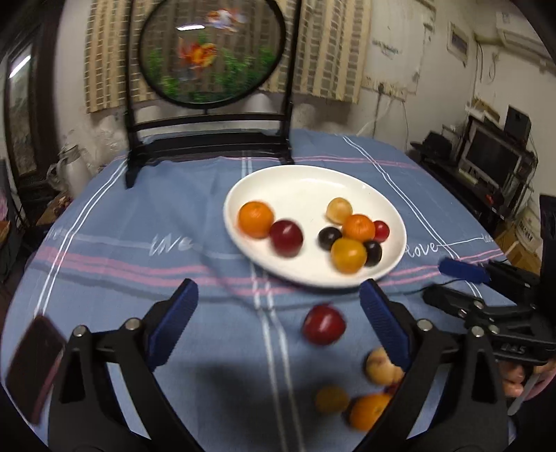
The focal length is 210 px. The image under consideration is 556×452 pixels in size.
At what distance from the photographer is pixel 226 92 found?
35.9cm

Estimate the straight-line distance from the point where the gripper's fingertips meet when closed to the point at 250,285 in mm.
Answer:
97

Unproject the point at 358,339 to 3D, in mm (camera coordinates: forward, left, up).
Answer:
(177, -80, -117)

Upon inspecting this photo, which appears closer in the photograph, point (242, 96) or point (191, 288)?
point (191, 288)

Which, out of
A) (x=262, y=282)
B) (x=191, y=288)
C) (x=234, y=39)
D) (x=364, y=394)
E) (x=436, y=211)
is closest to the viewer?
(x=191, y=288)

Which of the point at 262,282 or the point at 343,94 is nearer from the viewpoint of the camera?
the point at 262,282

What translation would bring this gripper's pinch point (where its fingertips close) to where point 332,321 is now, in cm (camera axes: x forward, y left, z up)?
(3.1, -4.6, -5.0)

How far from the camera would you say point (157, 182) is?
1.161 ft

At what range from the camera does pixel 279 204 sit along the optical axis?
1.064 feet

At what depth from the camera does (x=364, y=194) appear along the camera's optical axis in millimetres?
345

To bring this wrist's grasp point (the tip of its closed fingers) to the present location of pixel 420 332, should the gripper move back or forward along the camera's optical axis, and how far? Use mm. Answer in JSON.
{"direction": "back", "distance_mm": 69}

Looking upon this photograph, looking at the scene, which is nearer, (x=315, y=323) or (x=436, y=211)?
(x=315, y=323)

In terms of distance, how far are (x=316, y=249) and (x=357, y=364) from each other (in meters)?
0.15

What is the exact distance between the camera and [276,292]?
213mm

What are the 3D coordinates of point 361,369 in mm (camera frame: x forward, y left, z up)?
(152, -78, -138)

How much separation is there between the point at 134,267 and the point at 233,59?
1.280 ft

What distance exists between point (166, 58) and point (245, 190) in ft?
1.03

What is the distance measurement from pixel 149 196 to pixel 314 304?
0.31 meters

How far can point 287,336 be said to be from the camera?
173 mm

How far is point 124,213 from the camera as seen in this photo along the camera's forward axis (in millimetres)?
280

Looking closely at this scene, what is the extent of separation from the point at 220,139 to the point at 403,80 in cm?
120.1

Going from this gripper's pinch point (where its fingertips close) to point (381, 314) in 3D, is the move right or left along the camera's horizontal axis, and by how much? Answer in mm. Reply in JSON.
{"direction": "right", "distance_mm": 48}

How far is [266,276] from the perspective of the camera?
22.8 centimetres

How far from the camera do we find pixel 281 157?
0.47 meters

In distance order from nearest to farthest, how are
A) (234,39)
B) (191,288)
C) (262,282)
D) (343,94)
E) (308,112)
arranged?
(191,288) → (262,282) → (234,39) → (343,94) → (308,112)

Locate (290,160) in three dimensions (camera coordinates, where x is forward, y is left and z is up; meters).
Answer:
(0.425, -0.025, 0.124)

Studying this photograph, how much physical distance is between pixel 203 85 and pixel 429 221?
1.652ft
